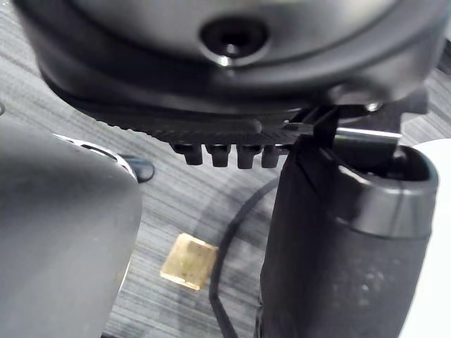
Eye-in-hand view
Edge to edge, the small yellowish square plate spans 0.130 meters.
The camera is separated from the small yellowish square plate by 0.595 meters.
